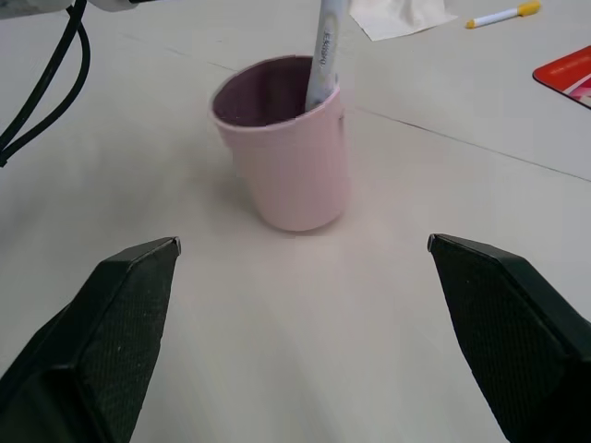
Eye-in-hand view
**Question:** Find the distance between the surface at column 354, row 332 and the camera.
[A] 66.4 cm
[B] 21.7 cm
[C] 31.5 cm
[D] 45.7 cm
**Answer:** [B]

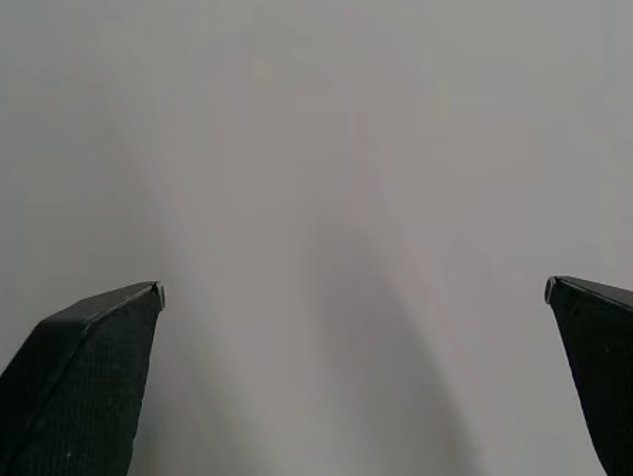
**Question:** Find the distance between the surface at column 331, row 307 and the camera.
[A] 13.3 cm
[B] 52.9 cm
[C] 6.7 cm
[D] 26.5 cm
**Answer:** [A]

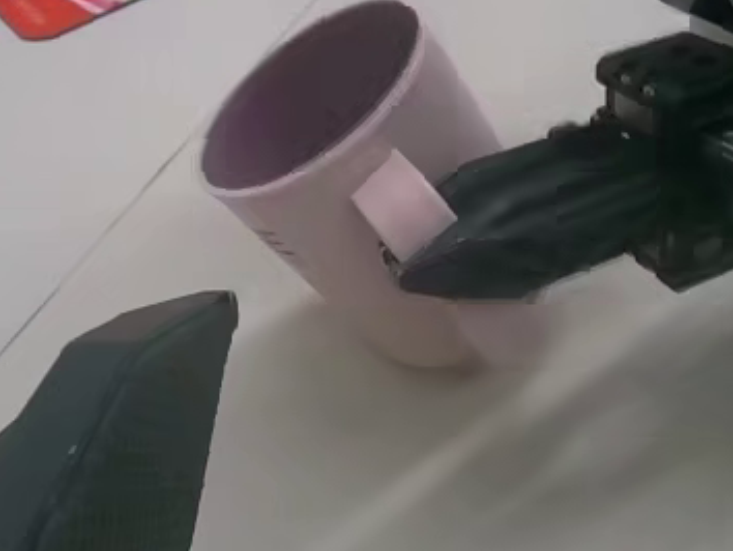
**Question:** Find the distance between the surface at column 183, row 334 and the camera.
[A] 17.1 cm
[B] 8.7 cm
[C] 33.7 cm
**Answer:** [B]

